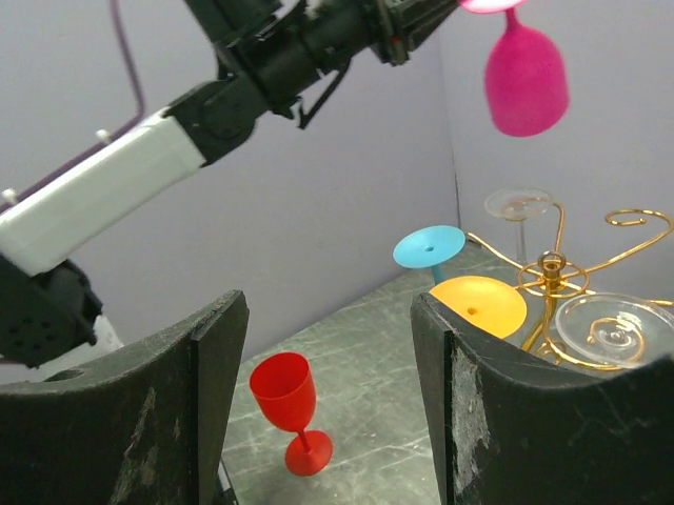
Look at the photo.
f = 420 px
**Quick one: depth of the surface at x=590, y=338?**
26.2 centimeters

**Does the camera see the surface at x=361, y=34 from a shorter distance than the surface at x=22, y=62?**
yes

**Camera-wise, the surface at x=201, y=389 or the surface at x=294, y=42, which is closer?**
the surface at x=201, y=389

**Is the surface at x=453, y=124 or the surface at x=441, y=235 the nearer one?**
the surface at x=441, y=235

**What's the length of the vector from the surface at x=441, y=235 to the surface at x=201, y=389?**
36.6 centimeters

